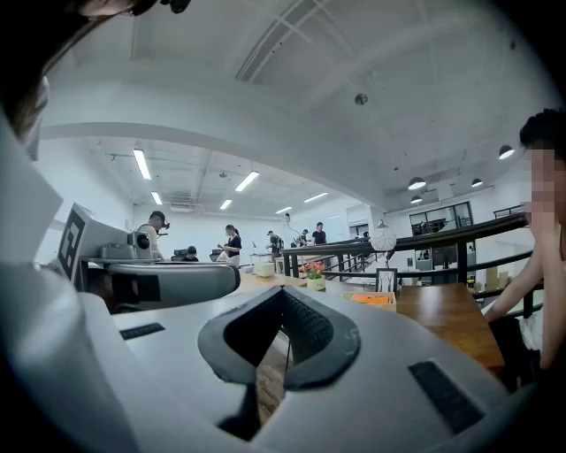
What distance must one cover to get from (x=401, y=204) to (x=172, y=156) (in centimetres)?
852.2

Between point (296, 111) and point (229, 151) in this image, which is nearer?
point (229, 151)

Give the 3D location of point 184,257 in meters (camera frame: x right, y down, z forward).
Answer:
(-1.972, 0.693, 2.236)

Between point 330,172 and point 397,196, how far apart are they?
459.7cm

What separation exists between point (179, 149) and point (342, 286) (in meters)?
4.169

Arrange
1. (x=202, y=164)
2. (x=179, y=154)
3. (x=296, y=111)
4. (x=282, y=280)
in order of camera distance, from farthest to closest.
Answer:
(x=202, y=164) → (x=179, y=154) → (x=296, y=111) → (x=282, y=280)

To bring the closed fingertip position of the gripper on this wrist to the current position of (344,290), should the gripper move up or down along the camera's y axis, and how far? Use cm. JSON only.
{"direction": "down", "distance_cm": 37.4}

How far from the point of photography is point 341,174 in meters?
2.708

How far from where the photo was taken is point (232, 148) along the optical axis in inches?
54.61

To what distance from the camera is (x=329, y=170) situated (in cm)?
242.9

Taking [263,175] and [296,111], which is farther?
[263,175]

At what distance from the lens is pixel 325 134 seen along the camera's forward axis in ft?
8.375

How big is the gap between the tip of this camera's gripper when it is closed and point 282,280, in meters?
1.117

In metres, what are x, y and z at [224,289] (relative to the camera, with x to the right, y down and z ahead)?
(-0.041, 0.046, 0.082)

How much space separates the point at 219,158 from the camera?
10.748 ft

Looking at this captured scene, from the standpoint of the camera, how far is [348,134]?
2.558m

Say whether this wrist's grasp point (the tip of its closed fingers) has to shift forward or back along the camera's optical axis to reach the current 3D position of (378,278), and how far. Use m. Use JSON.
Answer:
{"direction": "forward", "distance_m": 0.473}

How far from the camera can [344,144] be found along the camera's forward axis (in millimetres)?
2883

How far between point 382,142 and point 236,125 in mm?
3431

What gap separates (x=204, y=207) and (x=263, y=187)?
262.1 cm

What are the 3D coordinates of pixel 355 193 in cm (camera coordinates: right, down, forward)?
(182.6, -75.3, 311.9)

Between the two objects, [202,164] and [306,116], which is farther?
[202,164]

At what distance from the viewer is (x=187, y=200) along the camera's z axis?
4698 mm

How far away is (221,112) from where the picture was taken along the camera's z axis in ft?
4.114

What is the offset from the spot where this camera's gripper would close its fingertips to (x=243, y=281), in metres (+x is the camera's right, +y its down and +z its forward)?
(-0.359, 0.479, 1.013)

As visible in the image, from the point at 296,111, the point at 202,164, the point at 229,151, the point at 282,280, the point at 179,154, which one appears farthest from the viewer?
the point at 202,164

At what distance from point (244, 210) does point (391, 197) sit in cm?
651.0
